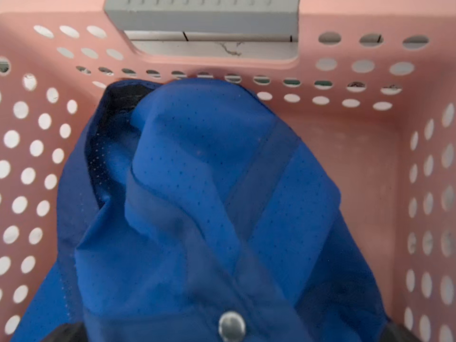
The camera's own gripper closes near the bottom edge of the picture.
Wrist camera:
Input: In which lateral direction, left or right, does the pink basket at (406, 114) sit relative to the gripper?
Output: Right
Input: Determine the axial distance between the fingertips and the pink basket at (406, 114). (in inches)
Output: Approximately 3.6in
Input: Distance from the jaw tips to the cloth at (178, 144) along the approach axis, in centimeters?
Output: Approximately 4.8cm
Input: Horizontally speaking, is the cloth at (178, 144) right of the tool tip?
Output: No
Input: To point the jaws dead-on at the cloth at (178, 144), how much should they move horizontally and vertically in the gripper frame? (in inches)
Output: Left: 0.8in, then up: 1.5in
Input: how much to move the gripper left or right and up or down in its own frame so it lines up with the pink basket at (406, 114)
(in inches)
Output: Right: 3.4in, then up: 1.4in
